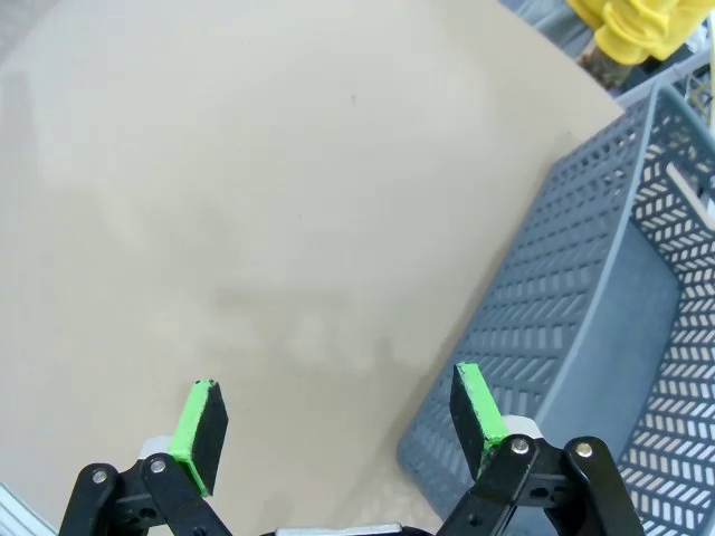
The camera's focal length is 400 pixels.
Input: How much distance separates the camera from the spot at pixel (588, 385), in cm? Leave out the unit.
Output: 28.7
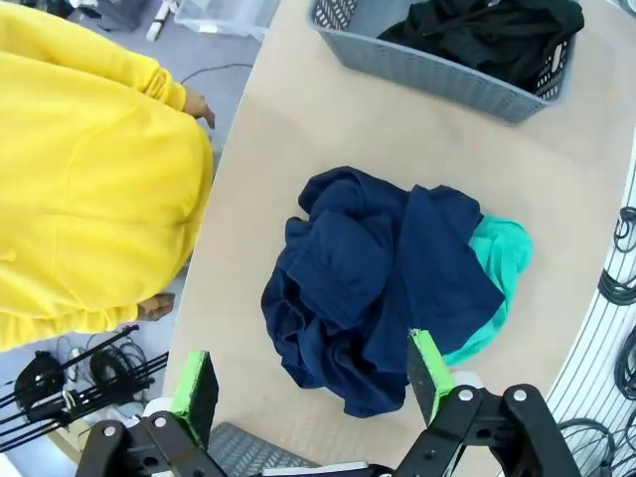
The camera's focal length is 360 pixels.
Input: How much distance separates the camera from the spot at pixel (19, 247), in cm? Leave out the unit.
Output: 35.2
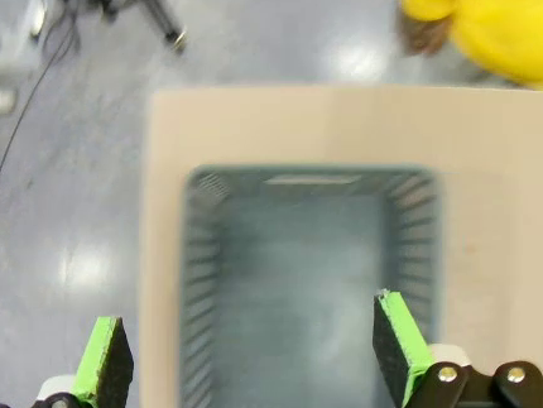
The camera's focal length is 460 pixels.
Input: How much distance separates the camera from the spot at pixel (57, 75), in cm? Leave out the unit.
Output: 148.6
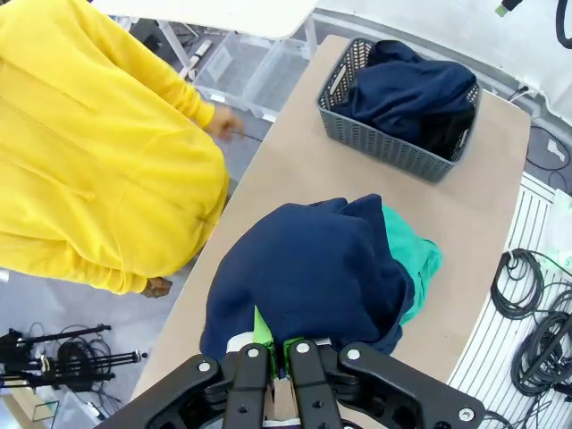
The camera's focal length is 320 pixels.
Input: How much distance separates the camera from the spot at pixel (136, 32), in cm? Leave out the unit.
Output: 166.7
